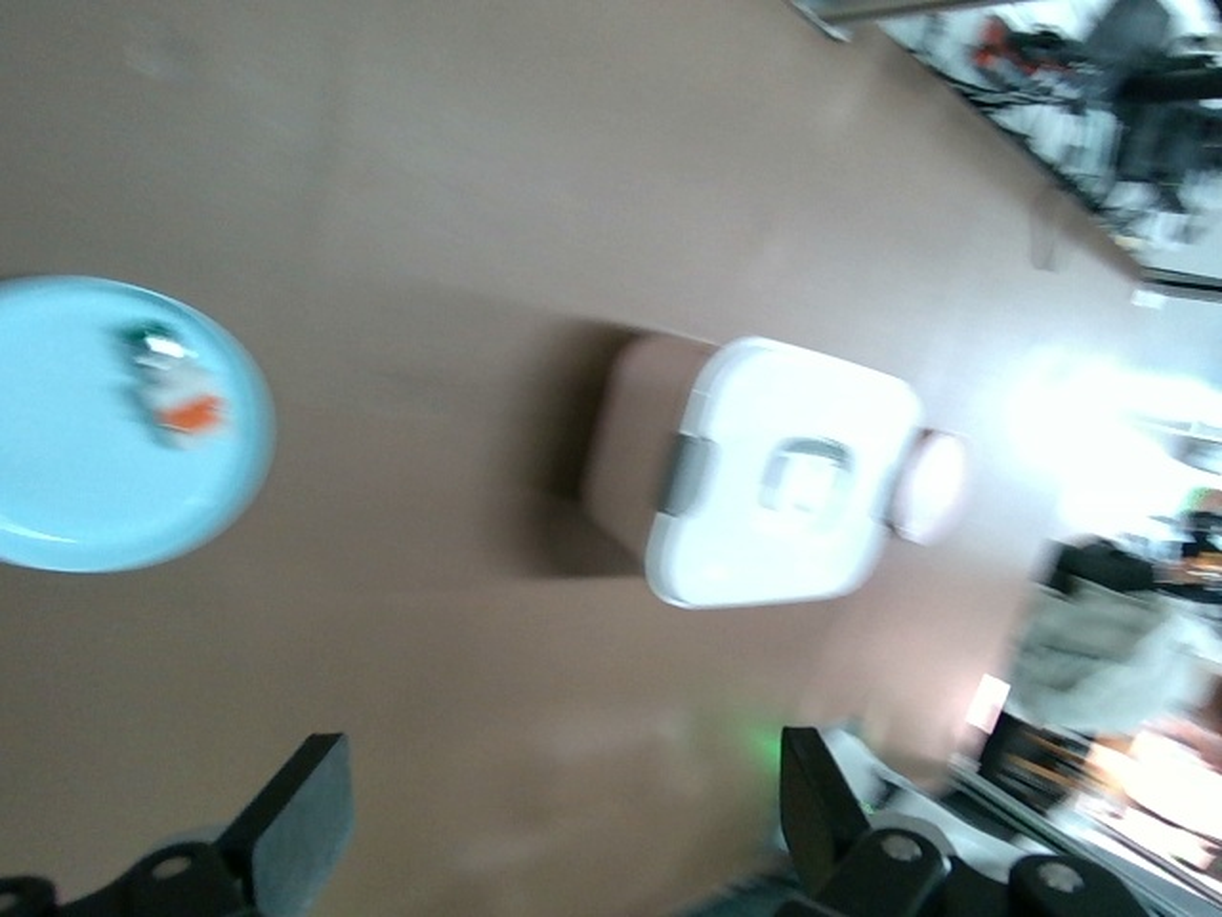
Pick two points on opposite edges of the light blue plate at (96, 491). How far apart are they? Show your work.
True size ~ 18.0 cm
Edge pixels: (136, 287), (136, 566)
Size in the image = 566 - 287 = 279 px
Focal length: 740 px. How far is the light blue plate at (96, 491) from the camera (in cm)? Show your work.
Distance from the camera = focal length * true size / size in the image = 740 * 18.0 / 279 = 47.7 cm
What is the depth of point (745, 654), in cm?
100.3
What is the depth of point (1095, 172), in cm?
115.9
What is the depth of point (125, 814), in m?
0.55
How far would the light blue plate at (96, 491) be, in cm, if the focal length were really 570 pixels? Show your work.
Distance from the camera = focal length * true size / size in the image = 570 * 18.0 / 279 = 36.8 cm
